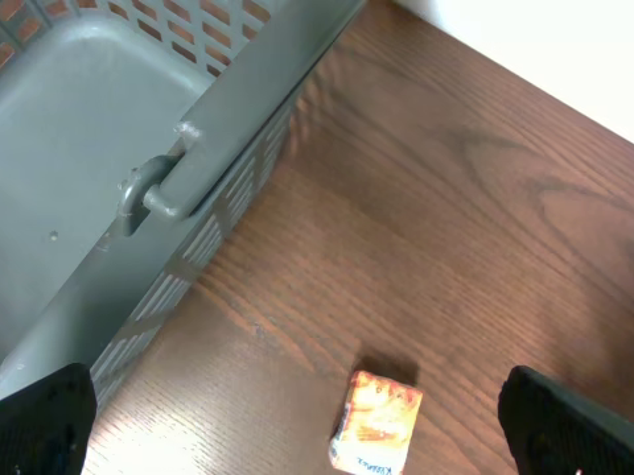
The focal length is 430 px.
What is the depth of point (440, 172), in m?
0.40
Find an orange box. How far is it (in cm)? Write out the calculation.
Position in the image: (371, 441)
Edge pixels: (344, 418), (410, 438)
Apparent span = √((410 − 344)² + (438 − 418)²) = 69 px
Physical span ≈ 5.2 cm
Depth = focal length × physical span ÷ apparent span = 430 × 5.2 ÷ 69 = 32.4 cm
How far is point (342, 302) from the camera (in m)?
0.37
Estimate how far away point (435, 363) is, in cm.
36.8
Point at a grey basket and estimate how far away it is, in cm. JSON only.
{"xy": [42, 248], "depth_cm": 35.9}
